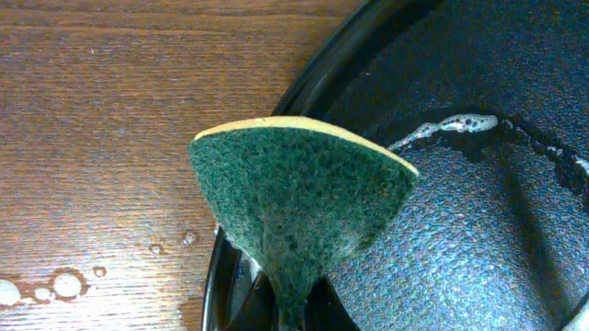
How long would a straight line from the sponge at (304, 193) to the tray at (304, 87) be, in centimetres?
4.5 centimeters
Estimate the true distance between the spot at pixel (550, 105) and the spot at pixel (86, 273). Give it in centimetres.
20.8 centimeters
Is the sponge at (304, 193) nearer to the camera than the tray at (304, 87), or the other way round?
the sponge
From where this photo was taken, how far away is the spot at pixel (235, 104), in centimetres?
12.0 centimeters
